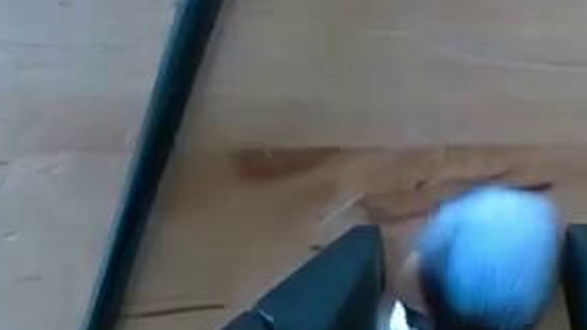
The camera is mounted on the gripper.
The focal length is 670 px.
Q1. Taking 16 cm as the threshold, is the spot at 32,79 beyond it from the camera? Reply YES or NO.
A1. NO

Q2. Taking 4.1 cm as the threshold, is the spot at 297,322 beyond it from the camera? Reply YES or NO.
A2. YES

Q3. Taking 7 cm as the threshold, is the spot at 457,156 beyond it from the camera? Reply YES or NO.
A3. YES

